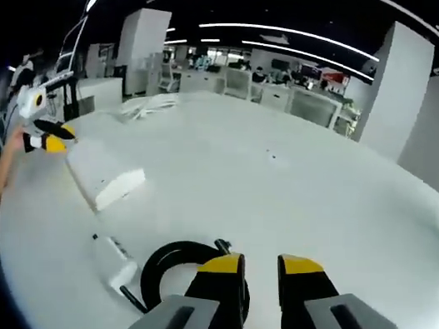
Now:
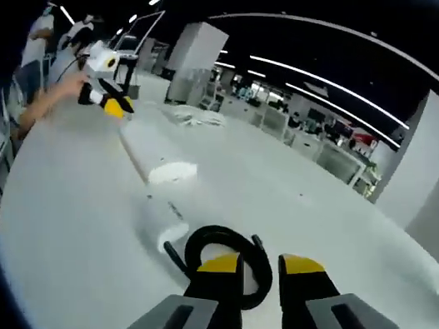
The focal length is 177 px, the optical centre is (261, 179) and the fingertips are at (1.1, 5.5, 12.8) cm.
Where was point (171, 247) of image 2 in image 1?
[126, 291]
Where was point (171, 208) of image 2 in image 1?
[115, 245]
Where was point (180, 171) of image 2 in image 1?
[126, 183]
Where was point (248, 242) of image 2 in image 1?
[213, 250]
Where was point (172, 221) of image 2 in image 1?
[119, 263]
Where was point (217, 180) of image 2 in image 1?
[171, 175]
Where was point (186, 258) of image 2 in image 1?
[143, 298]
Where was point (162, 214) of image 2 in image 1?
[107, 257]
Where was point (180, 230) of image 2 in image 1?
[129, 270]
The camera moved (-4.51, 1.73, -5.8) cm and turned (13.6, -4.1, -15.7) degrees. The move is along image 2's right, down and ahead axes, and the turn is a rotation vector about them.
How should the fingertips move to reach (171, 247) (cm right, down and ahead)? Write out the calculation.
In image 1: (126, 291)
Lens distortion: too large to triangulate
Depth ≈ 13.8 cm
Right of the camera ≈ -8.3 cm
Down from the camera ≈ 6.3 cm
Offset = (right, down, depth) - fingertips = (-8.3, 6.3, 13.8) - (1.1, 5.5, 12.8) = (-9.4, 0.8, 1.0) cm
Between the fingers? no
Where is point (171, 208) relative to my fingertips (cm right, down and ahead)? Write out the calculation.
In image 1: (115, 245)
Lens distortion: too large to triangulate
Depth ≈ 16.6 cm
Right of the camera ≈ -9.5 cm
Down from the camera ≈ 3.1 cm
Offset = (right, down, depth) - fingertips = (-9.5, 3.1, 16.6) - (1.1, 5.5, 12.8) = (-10.6, -2.4, 3.8) cm
Between the fingers? no
